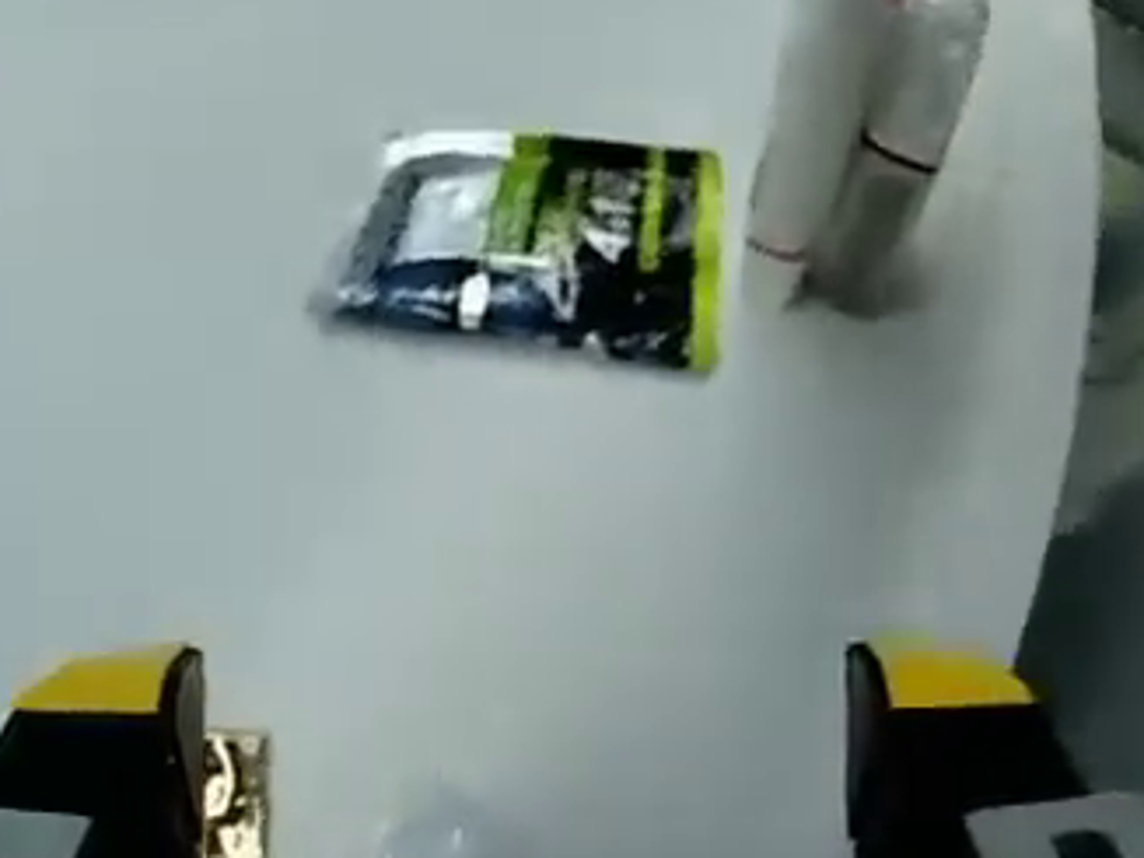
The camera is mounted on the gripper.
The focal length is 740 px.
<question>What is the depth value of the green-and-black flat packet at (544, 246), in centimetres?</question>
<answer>About 30.1 centimetres from the camera.</answer>
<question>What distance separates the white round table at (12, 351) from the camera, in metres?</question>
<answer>It's 0.296 metres away.</answer>
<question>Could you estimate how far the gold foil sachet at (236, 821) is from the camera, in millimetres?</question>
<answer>Estimated at 184 millimetres.</answer>
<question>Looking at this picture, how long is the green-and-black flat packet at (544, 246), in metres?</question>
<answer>It comes to about 0.152 metres.</answer>
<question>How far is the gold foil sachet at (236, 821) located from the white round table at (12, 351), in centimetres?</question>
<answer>That's roughly 23.5 centimetres.</answer>
